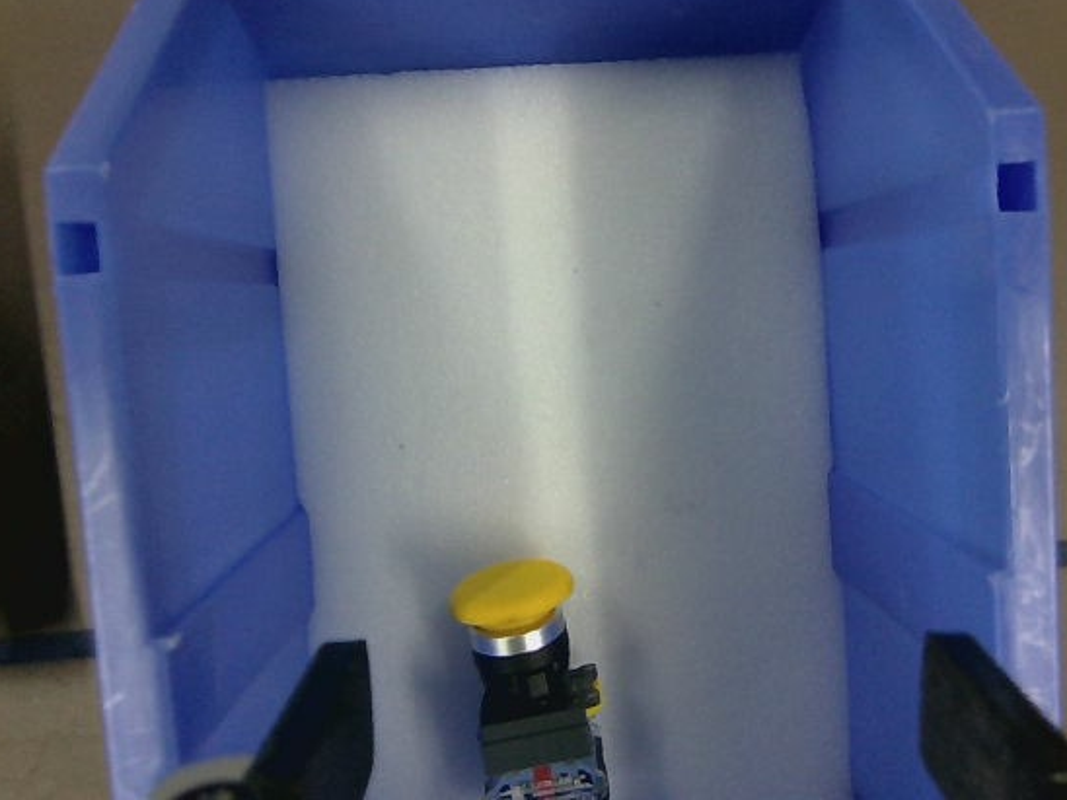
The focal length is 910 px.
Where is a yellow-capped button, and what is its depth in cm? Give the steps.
Location: (503, 600)
Edge pixels: (452, 610), (574, 586)
Size in the image = sqrt((574 - 452)^2 + (610 - 586)^2) = 124 px
Real size ≈ 3.7 cm
Depth = focal length * real size / size in the image = 910 * 3.7 / 124 = 27.2 cm
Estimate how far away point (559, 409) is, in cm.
29.1
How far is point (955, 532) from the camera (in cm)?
21.8
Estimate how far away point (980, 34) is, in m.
0.205
